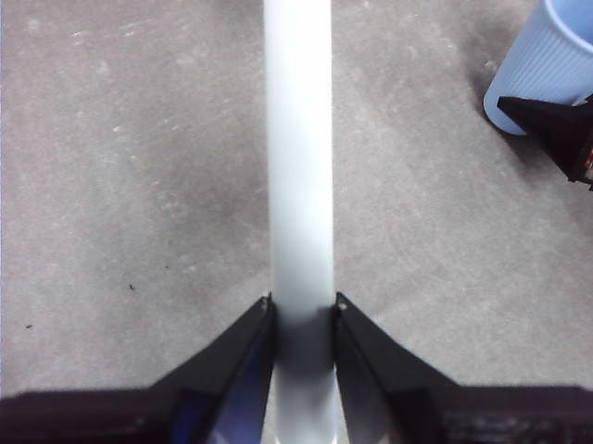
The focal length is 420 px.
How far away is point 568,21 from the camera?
0.316 meters

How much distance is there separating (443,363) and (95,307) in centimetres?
25.8

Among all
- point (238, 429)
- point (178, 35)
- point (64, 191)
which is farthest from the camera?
point (178, 35)

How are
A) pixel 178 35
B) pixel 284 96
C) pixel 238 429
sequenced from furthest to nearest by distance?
pixel 178 35
pixel 284 96
pixel 238 429

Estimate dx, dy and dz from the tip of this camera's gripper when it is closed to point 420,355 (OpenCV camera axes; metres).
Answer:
(0.087, 0.072, 0.180)

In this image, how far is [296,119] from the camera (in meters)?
0.114

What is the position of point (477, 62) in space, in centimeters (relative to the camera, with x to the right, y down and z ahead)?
(16.8, -15.5, 40.8)

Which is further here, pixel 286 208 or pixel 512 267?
pixel 512 267

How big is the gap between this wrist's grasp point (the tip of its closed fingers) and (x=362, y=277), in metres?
0.203

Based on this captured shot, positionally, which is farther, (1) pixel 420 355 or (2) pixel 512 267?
(2) pixel 512 267

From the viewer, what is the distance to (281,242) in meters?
0.117

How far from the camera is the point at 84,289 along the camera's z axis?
1.021ft

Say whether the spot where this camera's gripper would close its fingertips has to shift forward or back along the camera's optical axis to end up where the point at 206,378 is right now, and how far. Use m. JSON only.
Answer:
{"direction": "back", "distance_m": 0.051}

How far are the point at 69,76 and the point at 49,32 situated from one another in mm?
54

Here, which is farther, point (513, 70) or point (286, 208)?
point (513, 70)

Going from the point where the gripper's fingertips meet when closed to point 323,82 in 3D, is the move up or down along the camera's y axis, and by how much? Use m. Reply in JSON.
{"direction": "up", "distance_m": 0.065}

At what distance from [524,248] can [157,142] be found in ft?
1.040

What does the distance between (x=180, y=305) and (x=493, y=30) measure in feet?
1.295

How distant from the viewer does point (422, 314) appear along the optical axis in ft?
1.060

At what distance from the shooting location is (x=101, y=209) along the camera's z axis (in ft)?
1.090

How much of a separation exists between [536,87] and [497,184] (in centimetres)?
8.5

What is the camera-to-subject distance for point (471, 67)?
15.98 inches

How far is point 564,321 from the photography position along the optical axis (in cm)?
32.9

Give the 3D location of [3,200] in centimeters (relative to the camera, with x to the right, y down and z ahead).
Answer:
(-23.4, -1.8, 32.9)

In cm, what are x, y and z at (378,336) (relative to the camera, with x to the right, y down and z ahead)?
(1.8, 2.7, 10.0)

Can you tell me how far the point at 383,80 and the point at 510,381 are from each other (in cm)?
27.6

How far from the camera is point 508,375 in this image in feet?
1.028
